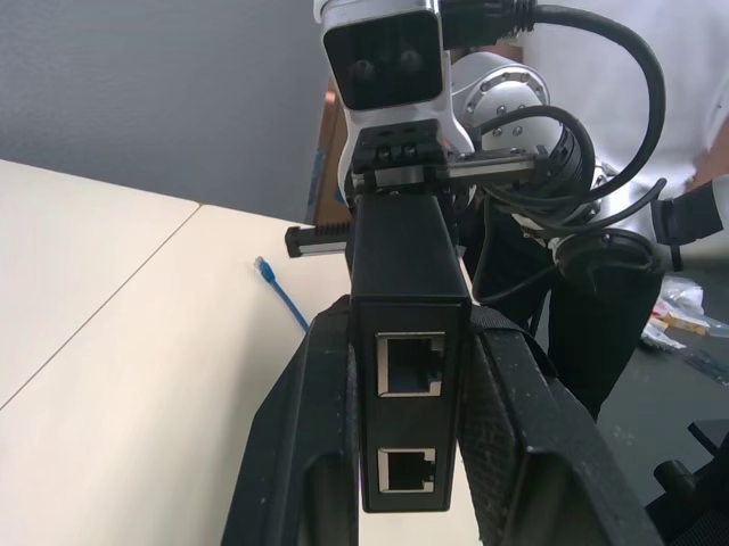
Could you estimate how far point (435,117) is from the camera?
=> 18.4 centimeters
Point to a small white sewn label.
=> Not in view
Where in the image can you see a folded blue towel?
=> No folded blue towel in this image
Based on this photo, what's the distance between the box @ (410,262) and point (461,89)?
=> 20.2 centimeters
